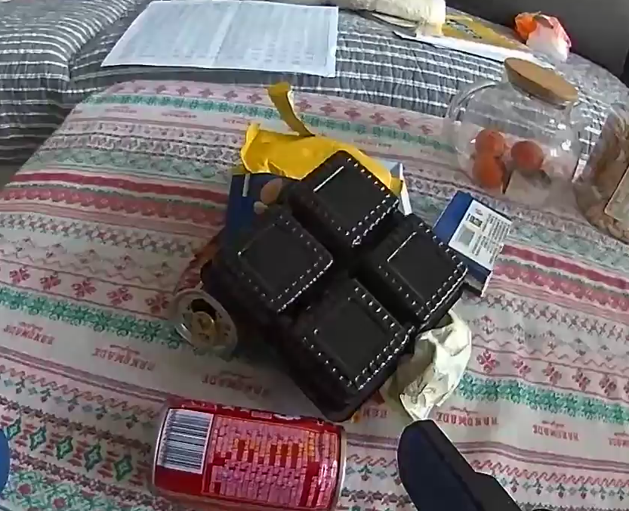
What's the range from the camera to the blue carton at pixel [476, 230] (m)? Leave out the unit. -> 0.364
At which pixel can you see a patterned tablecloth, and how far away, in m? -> [68, 246], 0.326 meters
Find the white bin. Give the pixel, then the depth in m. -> not in frame
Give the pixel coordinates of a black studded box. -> [343, 283]
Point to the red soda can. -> [249, 469]
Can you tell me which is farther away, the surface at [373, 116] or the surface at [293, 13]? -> surface at [293, 13]
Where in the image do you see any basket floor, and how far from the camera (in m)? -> basket floor not found
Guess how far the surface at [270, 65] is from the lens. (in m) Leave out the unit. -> 0.529
